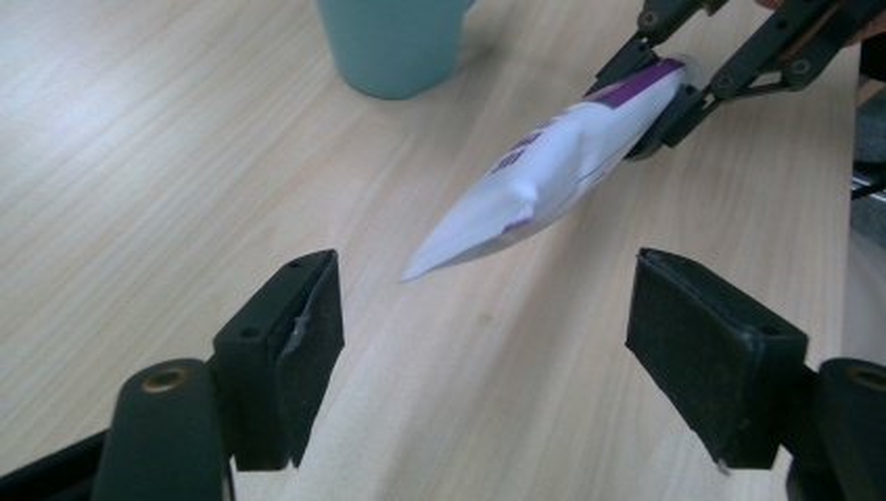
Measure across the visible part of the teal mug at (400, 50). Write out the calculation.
Real size: about 6.8 cm
Edges: (331, 50), (456, 50)
Apparent size = 456 - 331 = 125 px
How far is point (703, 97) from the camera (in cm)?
17.1
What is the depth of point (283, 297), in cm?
7.8
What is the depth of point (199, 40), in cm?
27.3
